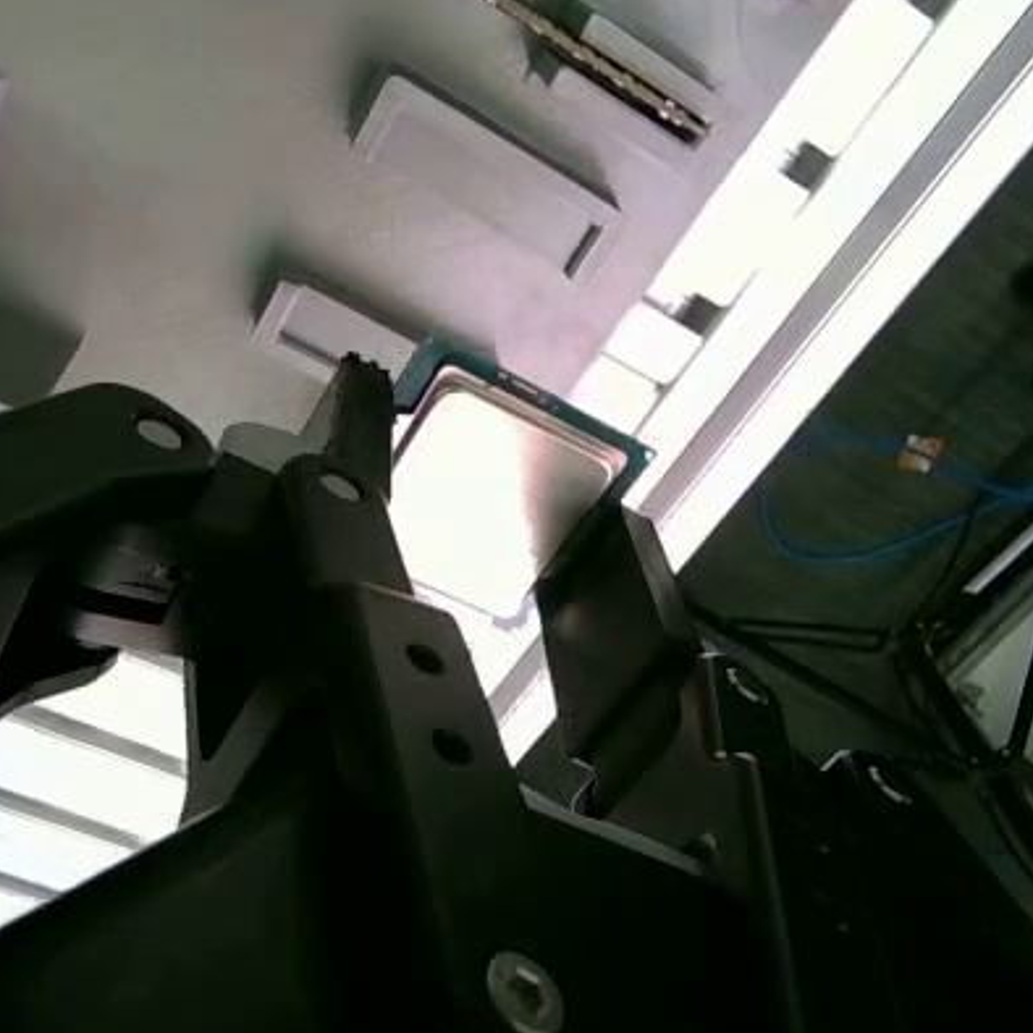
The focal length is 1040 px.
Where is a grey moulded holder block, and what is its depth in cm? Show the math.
Pixel: (415, 129)
Edges: (371, 106), (610, 248)
Apparent span = sqrt((610 - 371)^2 + (248 - 106)^2) = 278 px
Actual span ≈ 5.8 cm
Depth = focal length * actual span / apparent span = 1040 * 5.8 / 278 = 21.7 cm
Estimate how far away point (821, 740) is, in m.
1.529
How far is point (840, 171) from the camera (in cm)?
23.2
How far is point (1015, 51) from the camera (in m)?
0.219
